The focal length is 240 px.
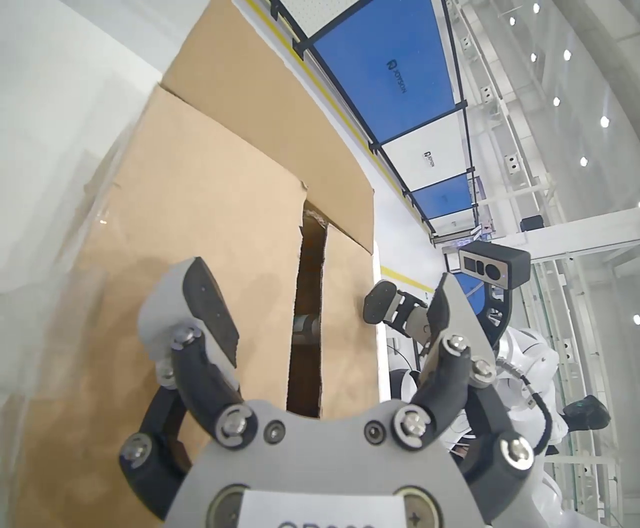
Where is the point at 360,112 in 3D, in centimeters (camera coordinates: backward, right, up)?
(-251.2, 38.2, 162.6)

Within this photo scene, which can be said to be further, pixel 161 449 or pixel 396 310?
pixel 396 310

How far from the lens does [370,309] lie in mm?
300

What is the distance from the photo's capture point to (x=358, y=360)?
0.914 ft

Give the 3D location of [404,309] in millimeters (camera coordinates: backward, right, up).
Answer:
(-299, 100, -57)

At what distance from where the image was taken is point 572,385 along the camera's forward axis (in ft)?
15.36

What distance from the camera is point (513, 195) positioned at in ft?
17.10

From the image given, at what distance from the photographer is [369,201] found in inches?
14.97

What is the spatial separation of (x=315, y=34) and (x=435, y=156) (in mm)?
2085

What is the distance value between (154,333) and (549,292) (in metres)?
7.54

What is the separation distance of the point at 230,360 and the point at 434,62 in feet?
9.26

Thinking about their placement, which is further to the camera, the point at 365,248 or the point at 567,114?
the point at 567,114

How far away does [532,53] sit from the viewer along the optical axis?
4488 millimetres

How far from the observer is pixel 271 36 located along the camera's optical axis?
1.62 meters

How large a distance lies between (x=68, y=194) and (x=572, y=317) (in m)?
7.68

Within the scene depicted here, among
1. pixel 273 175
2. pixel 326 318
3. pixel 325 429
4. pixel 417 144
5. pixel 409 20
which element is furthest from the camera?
pixel 417 144

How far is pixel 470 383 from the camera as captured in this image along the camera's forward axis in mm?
79

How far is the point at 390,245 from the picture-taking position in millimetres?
2926

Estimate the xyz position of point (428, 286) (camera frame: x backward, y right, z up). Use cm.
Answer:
(-414.2, 180.1, -37.9)

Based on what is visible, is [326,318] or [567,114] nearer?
[326,318]

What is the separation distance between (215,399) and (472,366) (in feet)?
0.27

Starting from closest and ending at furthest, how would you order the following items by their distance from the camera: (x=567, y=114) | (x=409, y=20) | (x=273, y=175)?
(x=273, y=175) → (x=409, y=20) → (x=567, y=114)

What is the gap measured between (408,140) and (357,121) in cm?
68.9
